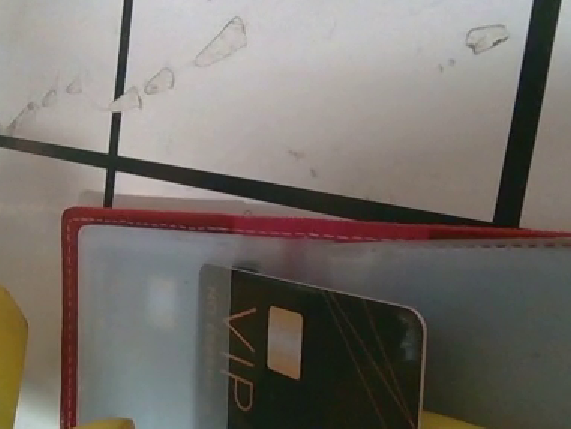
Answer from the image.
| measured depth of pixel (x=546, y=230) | 89 mm |
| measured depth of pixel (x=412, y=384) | 86 mm |
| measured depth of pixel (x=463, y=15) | 97 mm |
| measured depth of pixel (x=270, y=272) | 112 mm |
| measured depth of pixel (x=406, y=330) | 87 mm |
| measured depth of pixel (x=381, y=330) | 90 mm |
